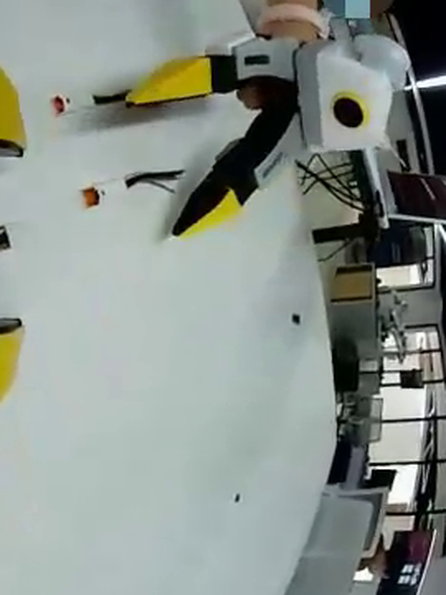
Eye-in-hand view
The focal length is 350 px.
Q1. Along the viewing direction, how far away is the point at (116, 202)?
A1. 188 millimeters

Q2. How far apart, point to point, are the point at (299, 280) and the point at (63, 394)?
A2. 466 millimeters

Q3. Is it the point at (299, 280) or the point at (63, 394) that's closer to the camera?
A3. the point at (63, 394)

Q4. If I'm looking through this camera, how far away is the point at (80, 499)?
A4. 156 millimeters

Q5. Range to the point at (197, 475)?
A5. 264 millimeters

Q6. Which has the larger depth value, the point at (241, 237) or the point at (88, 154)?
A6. the point at (241, 237)

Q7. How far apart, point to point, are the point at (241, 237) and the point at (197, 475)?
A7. 230 millimeters

